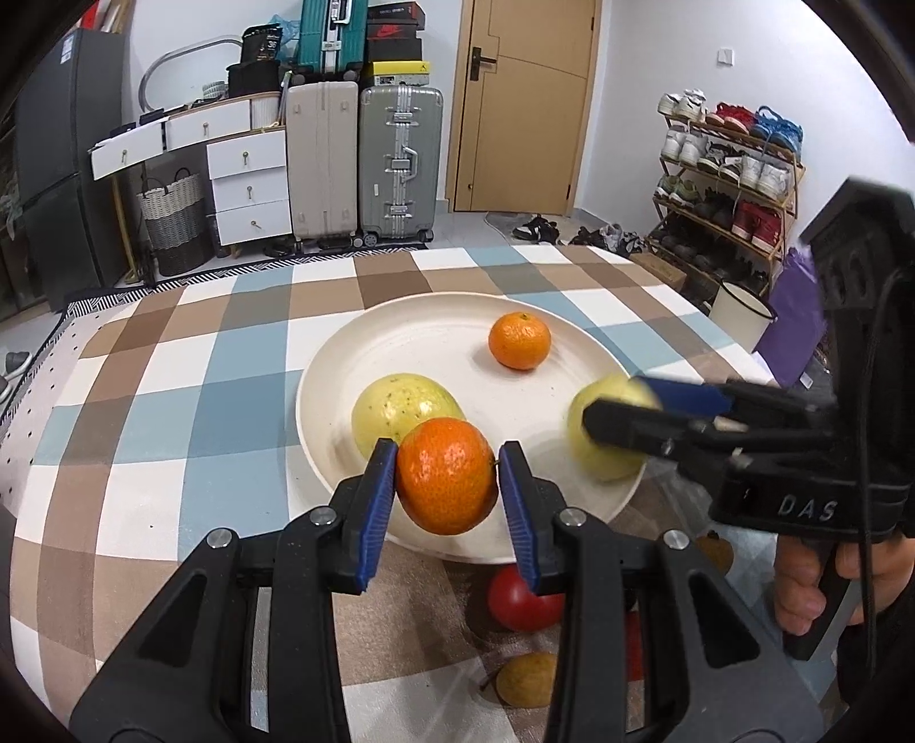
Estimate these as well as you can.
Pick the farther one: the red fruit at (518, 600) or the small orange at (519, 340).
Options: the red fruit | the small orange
the small orange
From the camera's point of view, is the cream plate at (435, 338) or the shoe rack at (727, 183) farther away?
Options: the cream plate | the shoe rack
the shoe rack
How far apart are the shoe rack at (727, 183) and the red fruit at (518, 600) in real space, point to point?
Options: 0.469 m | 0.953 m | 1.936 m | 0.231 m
1.936 m
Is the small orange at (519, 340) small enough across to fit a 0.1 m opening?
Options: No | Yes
Yes
